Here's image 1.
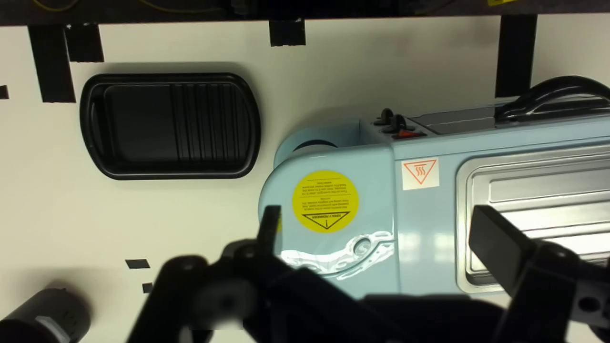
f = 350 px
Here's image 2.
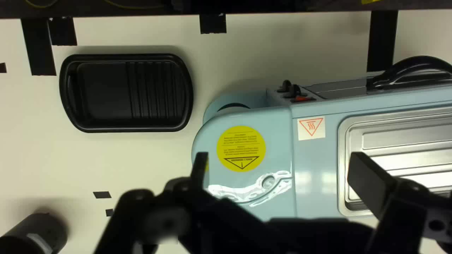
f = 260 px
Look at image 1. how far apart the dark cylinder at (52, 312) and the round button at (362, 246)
53.4cm.

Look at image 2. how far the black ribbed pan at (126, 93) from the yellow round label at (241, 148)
31.8cm.

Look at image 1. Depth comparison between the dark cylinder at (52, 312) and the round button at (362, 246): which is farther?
The dark cylinder.

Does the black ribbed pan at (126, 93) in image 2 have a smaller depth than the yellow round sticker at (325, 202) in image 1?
Nope.

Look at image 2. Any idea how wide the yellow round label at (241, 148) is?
6.5cm.

